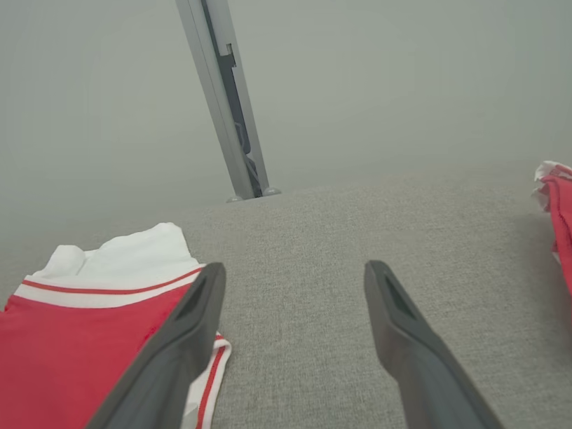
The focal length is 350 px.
1. Now determine: the spot at (443,158) or the spot at (219,213), which is farther from the camera?
a) the spot at (219,213)
b) the spot at (443,158)
b) the spot at (443,158)
2. Find the distance between the spot at (329,162) and the camera.
a) 135.6 cm
b) 67.4 cm
b) 67.4 cm
3. Say the depth of the metal post @ (224,87).
a) 90.0 cm
b) 61.6 cm
c) 42.1 cm
d) 131.6 cm
b) 61.6 cm
